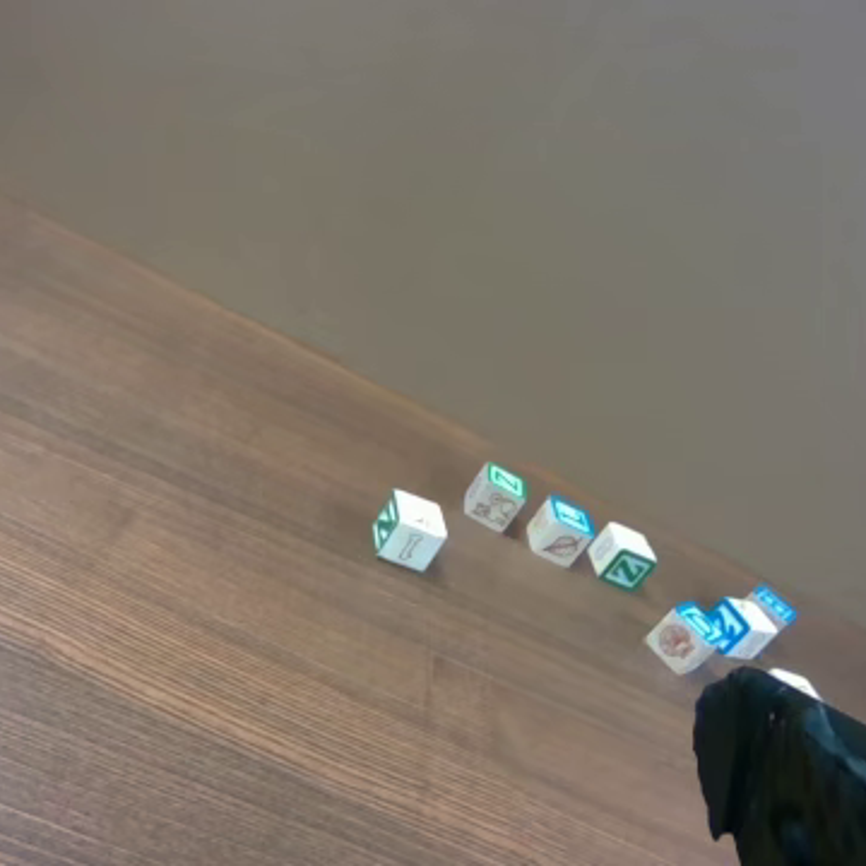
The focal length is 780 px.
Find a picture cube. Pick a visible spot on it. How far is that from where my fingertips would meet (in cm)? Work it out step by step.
Where the fingertips would meet: pixel (336, 711), depth ~ 9.5 cm
Picture cube: pixel (561, 530), depth ~ 51.1 cm
Forward = object depth - fingertip depth = 51.1 - 9.5 = 41.6 cm
Right of the fingertips ~ 14.3 cm
Down from the fingertips ~ 2.9 cm
Straight-line distance = sqrt(forward**2 + right**2 + down**2) = sqrt(41.6**2 + 14.3**2 + 2.9**2) = 44.1 cm
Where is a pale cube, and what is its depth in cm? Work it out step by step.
Location: (684, 636)
Opposite edges: (663, 660), (707, 616)
Apparent span = sqrt((707 - 663)**2 + (660 - 616)**2) = 62 px
Physical span ~ 3.8 cm
Depth = focal length * physical span / apparent span = 780 * 3.8 / 62 = 47.8 cm
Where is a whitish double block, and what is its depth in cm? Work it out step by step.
Location: (412, 520)
Opposite edges: (397, 564), (421, 498)
Apparent span = sqrt((421 - 397)**2 + (564 - 498)**2) = 70 px
Physical span ~ 3.9 cm
Depth = focal length * physical span / apparent span = 780 * 3.9 / 70 = 43.5 cm
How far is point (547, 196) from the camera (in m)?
0.554
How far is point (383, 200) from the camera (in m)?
0.570
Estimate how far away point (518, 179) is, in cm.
55.1
